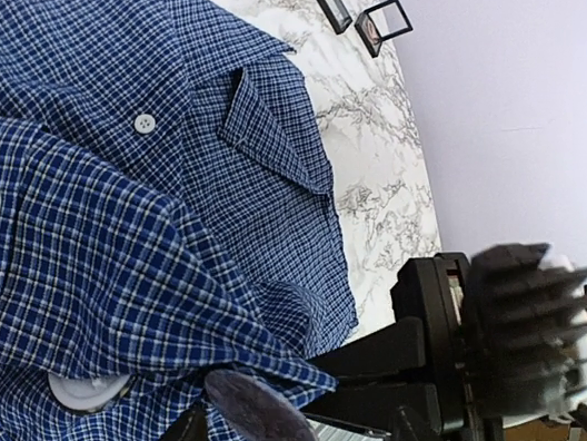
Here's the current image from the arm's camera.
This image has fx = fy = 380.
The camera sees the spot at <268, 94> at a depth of 0.341 meters.
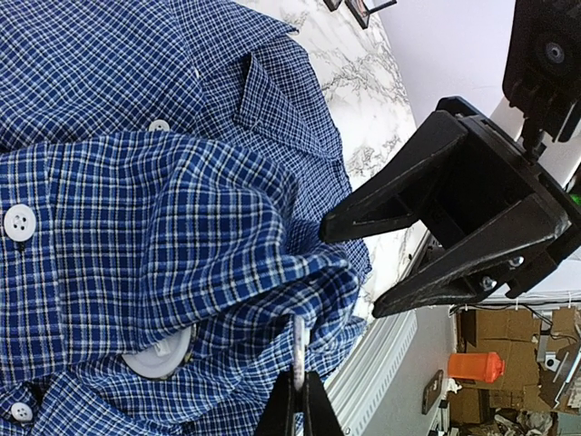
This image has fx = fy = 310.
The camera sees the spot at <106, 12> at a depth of 0.135 meters.
